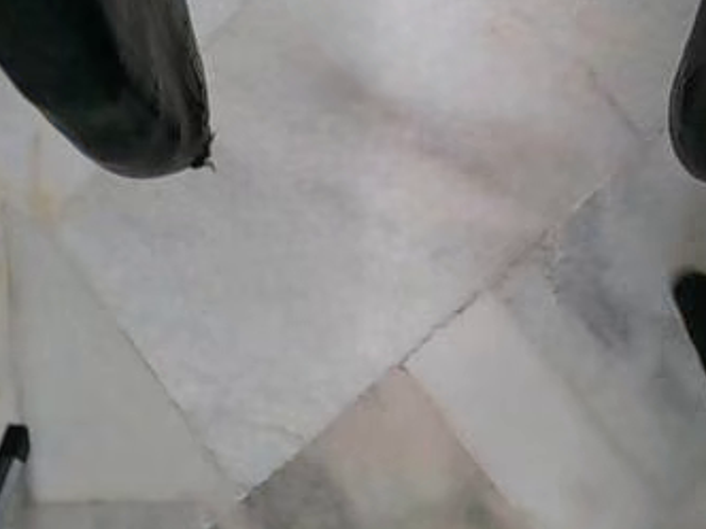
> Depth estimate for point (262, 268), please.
Close to 779 millimetres.
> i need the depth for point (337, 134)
Estimated at 725 millimetres.
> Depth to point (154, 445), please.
Its depth is about 868 millimetres.
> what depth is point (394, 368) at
Roughly 792 millimetres.
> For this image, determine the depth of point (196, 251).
Its depth is about 785 millimetres.
